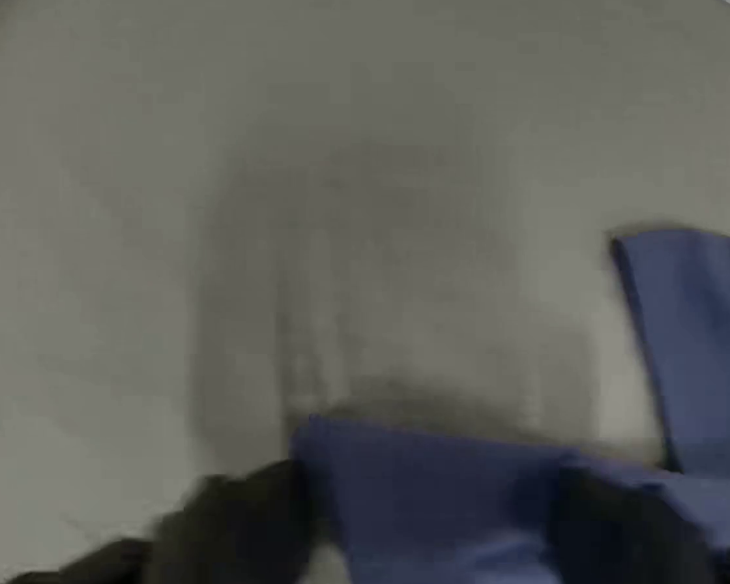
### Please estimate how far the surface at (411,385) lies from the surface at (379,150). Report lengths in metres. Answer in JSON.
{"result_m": 0.080}

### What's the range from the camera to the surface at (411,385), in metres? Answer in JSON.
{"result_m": 0.104}

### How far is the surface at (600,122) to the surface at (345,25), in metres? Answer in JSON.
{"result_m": 0.125}

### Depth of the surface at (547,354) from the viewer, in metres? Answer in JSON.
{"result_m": 0.107}

